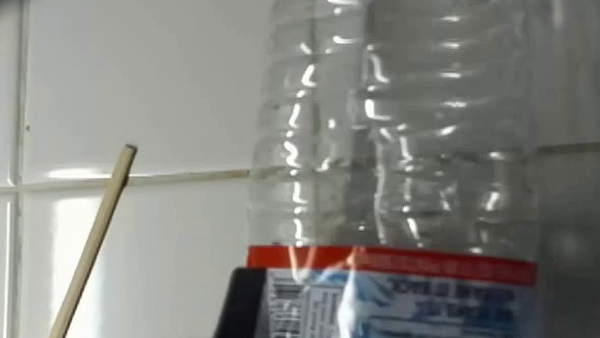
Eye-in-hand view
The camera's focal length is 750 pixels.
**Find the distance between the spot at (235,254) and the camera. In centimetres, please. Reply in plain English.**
Relative to the camera, the spot at (235,254) sits at a depth of 24.8 cm.

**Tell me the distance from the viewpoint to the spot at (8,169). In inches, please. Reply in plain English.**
Seen from the camera, the spot at (8,169) lies at a depth of 11.1 in.

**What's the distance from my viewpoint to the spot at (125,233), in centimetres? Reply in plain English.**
The distance between the lens and the spot at (125,233) is 26.2 cm.

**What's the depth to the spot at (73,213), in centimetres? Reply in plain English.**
The spot at (73,213) has a depth from the camera of 26.9 cm.

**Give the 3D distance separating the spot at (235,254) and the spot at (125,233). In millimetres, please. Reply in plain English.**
A straight line from the spot at (235,254) to the spot at (125,233) would be 42 mm long.

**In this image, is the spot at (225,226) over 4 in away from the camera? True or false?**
True

